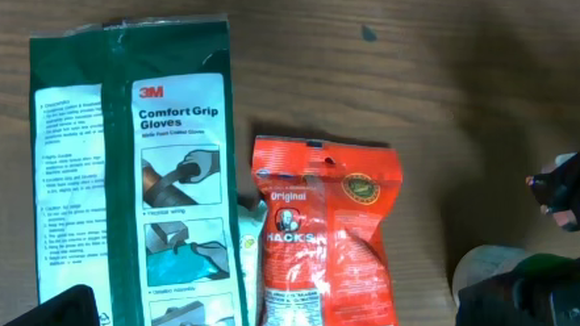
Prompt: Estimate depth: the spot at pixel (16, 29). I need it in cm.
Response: 29.0 centimeters

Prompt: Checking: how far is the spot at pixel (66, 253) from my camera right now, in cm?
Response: 26.7 centimeters

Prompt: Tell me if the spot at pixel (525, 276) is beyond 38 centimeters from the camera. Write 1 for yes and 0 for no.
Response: 0

